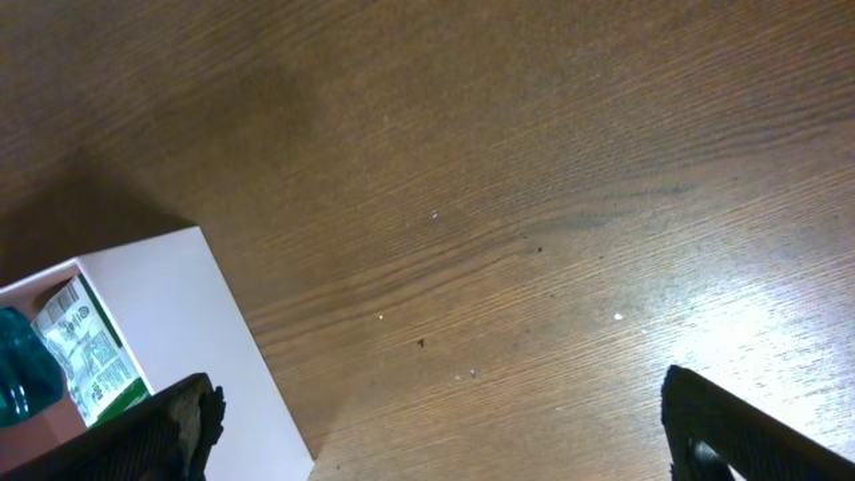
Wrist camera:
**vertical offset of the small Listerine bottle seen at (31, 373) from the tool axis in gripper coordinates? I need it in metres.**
0.136 metres down

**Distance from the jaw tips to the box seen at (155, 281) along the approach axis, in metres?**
0.129 metres

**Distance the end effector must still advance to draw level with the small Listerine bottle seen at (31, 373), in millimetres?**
157 millimetres

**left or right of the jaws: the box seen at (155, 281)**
left

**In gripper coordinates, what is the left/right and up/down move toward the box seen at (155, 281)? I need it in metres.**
0.145 metres to the left; 0.046 metres down

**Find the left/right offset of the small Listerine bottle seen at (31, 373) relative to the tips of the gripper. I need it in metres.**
0.272 metres to the left

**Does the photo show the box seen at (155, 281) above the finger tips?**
yes

